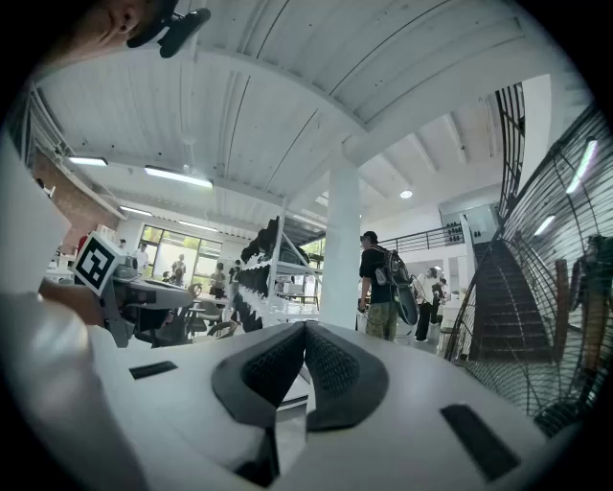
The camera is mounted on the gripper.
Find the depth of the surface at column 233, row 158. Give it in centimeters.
173.9 cm
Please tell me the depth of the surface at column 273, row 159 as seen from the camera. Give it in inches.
70.4 in
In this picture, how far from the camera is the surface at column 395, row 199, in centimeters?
687.0 cm
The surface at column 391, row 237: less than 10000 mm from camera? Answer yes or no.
yes
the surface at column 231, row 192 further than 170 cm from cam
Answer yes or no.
yes
